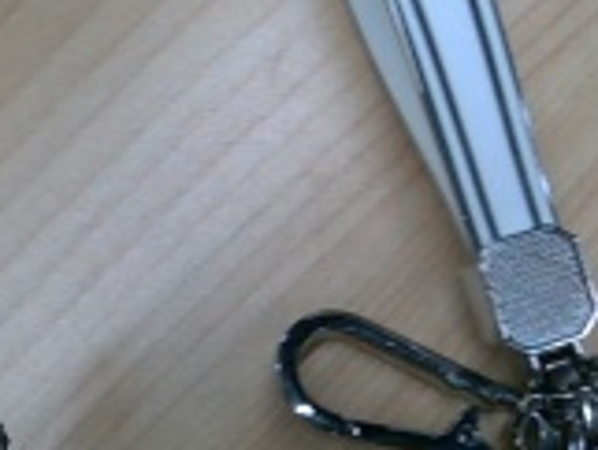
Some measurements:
### The surface at <321, 50> — depth? Answer in meters. A rough figure will do.
0.15 m.

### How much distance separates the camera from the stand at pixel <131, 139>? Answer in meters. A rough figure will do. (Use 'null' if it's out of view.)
null

### camera to the surface at <198, 258> distance pls
Answer in meters. A rough figure will do.
0.14 m.

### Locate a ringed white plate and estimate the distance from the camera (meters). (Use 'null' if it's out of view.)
null

### Find a strap and give the pixel. (Use 'null' if it's out of view.)
<451, 61>

